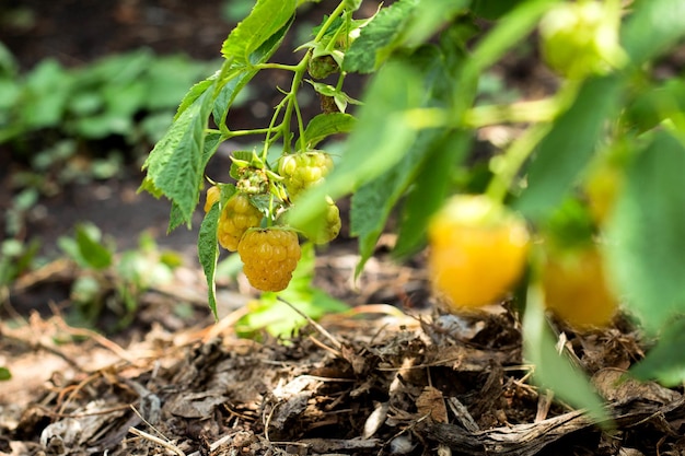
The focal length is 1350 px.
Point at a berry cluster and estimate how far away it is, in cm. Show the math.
Position in the image: (271, 213)
Opposite edges: (250, 282), (293, 153)
Size in pixels = sqrt((293 - 250)**2 + (282 - 153)**2) = 136 px
True size ~ 4.3 cm
Depth = focal length * true size / size in pixels = 1350 * 4.3 / 136 = 42.7 cm
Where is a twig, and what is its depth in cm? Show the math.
Position in the image: (314, 325)
Opposite edges: (278, 296), (341, 347)
Size in pixels = sqrt((341 - 278)**2 + (347 - 296)**2) = 81 px
True size ~ 3.1 cm
Depth = focal length * true size / size in pixels = 1350 * 3.1 / 81 = 51.7 cm
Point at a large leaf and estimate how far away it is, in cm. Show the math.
Position in the image: (410, 162)
Opposite edges: (358, 271), (443, 55)
Size in pixels = sqrt((443 - 358)**2 + (271 - 55)**2) = 232 px
True size ~ 5.2 cm
Depth = focal length * true size / size in pixels = 1350 * 5.2 / 232 = 30.3 cm
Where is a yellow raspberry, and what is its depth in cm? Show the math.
Position in the image: (476, 250)
Opposite edges: (471, 306), (482, 196)
Size in pixels = sqrt((482 - 471)**2 + (306 - 196)**2) = 111 px
True size ~ 2.2 cm
Depth = focal length * true size / size in pixels = 1350 * 2.2 / 111 = 26.8 cm
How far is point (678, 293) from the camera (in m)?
0.252
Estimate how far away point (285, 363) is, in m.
0.535
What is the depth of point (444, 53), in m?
0.312
